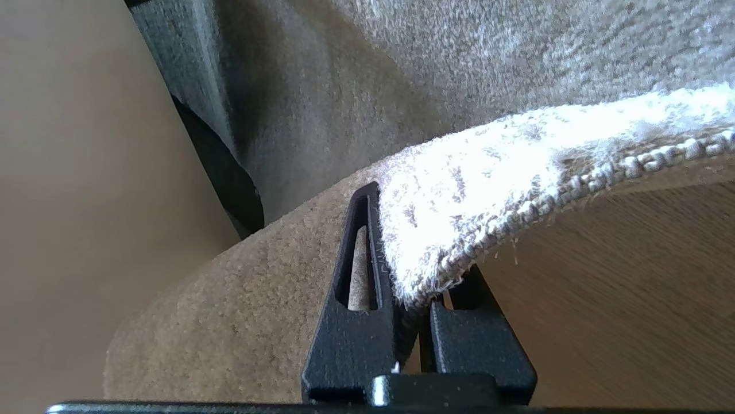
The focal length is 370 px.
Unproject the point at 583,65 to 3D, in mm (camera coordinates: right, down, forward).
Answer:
(129, -86, 220)

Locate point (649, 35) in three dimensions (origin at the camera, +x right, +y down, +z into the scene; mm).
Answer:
(148, -92, 193)

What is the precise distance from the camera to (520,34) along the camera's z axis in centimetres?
23.6

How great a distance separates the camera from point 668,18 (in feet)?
0.61

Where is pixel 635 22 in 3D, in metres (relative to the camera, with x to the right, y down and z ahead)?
(0.142, -0.100, 0.194)

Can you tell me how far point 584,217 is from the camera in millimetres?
297

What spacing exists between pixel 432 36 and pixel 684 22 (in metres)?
0.15

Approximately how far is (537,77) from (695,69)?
3.14 inches

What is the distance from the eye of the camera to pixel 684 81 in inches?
7.50

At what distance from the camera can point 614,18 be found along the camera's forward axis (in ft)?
0.66

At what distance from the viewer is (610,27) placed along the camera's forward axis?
7.97 inches

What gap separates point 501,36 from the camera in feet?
0.80

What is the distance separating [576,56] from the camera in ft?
0.72

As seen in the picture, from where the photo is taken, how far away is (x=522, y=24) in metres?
0.23
